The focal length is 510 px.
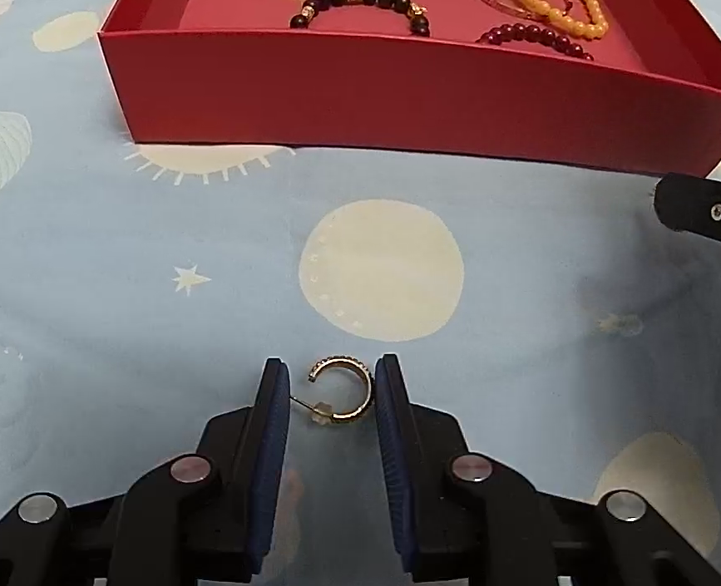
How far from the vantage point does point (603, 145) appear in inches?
6.67

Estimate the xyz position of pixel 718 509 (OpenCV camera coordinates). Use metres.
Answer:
(0.118, 0.075, 0.128)

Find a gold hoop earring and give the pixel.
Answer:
(346, 389)

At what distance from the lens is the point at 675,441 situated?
0.14 meters

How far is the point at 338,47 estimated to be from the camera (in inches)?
5.13

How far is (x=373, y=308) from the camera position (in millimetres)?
147

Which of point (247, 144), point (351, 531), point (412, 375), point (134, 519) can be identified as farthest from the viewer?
point (247, 144)

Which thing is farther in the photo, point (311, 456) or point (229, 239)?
point (229, 239)

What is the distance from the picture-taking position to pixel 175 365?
0.13 m

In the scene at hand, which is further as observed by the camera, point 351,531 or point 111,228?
point 111,228

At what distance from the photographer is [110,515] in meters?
0.07

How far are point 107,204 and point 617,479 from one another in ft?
0.59

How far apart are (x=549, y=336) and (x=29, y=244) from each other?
0.549ft

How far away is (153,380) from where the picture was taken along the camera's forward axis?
0.13 metres

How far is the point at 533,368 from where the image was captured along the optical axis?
0.473ft

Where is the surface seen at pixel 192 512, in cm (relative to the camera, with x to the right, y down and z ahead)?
(-2.6, 3.6, 7.4)

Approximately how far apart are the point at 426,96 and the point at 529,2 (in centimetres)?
13.1

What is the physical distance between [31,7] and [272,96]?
0.18 metres
